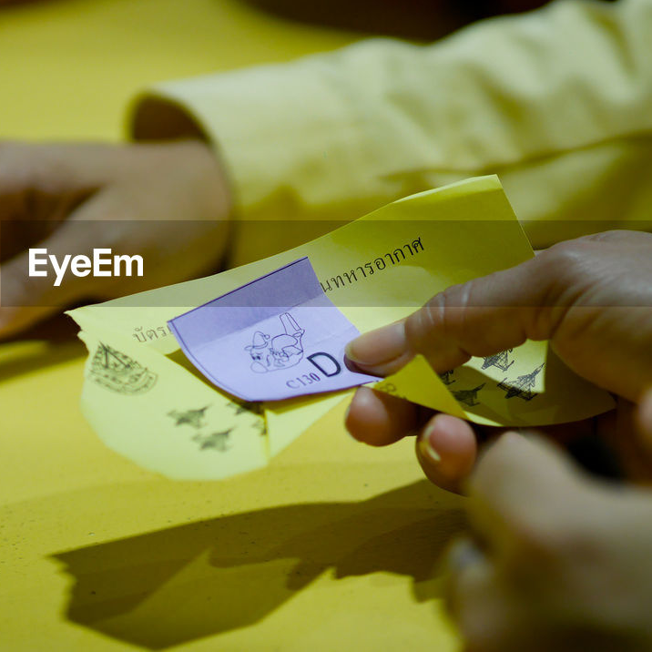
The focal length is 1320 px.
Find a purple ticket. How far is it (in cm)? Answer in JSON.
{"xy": [270, 337], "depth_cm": 36.9}
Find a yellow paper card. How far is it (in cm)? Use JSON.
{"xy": [367, 293], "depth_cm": 38.2}
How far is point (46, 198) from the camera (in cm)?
50.0
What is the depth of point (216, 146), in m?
0.505
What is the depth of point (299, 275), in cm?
37.8
